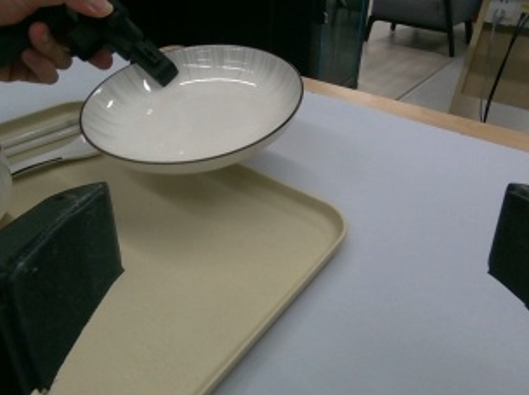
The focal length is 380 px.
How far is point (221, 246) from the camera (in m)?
0.275
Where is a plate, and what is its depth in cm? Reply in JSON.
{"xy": [195, 103], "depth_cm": 36.3}
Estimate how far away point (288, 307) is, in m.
0.236
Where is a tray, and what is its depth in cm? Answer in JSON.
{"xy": [203, 286], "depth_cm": 24.5}
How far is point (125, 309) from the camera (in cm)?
23.2
